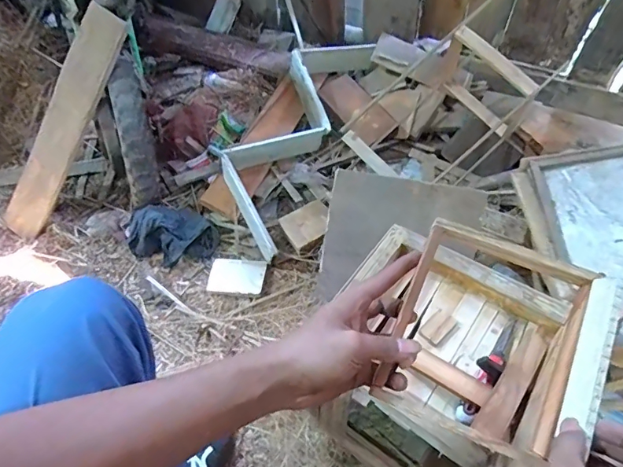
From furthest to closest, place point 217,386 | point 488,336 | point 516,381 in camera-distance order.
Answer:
point 488,336 > point 516,381 > point 217,386

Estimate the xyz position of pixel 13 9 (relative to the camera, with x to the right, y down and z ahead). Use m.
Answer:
(-0.981, -0.737, 1.479)

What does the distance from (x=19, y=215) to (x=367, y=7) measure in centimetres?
109.6

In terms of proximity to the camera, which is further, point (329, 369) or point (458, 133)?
point (458, 133)

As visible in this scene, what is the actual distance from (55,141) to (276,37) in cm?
78.2

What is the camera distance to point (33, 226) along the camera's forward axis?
1120 mm

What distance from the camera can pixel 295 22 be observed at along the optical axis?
1430 mm

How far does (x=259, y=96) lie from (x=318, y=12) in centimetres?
34.4

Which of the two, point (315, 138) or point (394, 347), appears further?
point (315, 138)

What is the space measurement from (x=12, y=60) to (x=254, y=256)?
0.95 m

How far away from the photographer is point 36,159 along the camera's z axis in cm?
103.4

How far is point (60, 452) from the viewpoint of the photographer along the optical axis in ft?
1.00

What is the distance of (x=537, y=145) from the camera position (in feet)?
3.66

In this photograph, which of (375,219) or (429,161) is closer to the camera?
(375,219)

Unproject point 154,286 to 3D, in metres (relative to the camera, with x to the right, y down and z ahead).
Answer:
(-0.360, 0.122, 1.029)

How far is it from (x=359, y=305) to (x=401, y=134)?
2.818 ft

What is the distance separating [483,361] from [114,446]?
409 millimetres

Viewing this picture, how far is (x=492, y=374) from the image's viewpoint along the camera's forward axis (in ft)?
1.76

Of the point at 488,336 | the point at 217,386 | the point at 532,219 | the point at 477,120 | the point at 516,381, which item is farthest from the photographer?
the point at 477,120

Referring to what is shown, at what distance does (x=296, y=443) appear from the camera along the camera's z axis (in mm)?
745

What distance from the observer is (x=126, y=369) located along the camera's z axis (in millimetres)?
393

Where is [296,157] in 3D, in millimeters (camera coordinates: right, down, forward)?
(-38, -200, 1181)

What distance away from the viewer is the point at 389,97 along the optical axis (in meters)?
1.28
